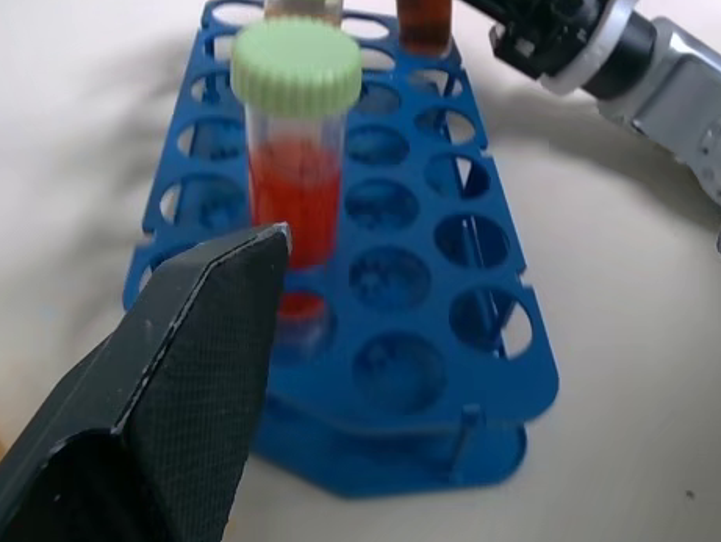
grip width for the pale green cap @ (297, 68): 3 centimeters
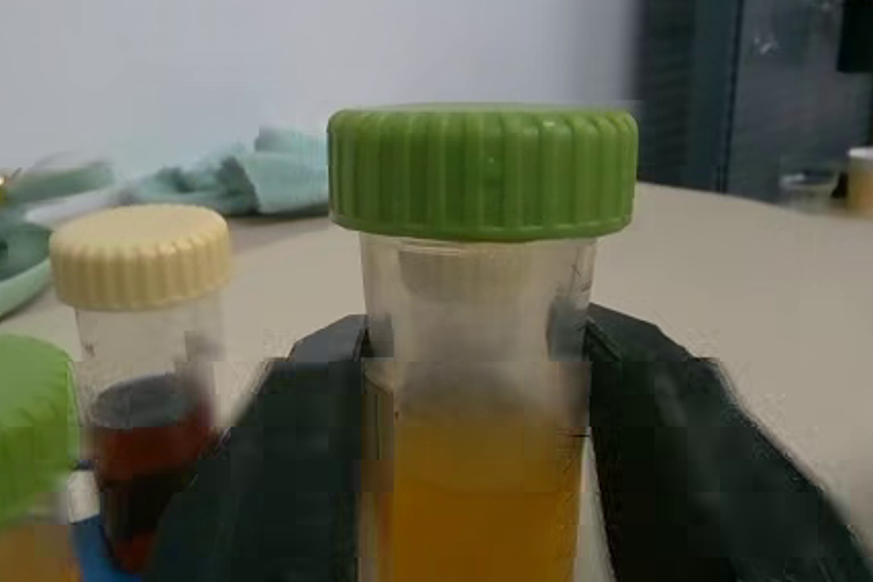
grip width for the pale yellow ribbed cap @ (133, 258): 3 centimeters
